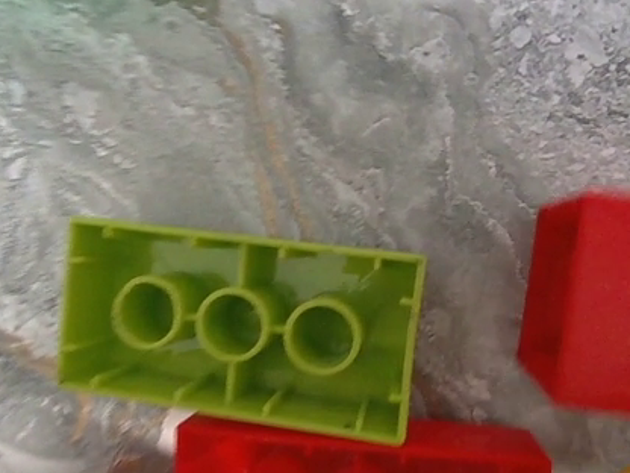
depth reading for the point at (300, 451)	10 cm
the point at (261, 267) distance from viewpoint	11 cm
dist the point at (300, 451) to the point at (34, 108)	9 cm
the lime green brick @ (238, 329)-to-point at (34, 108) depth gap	2 cm
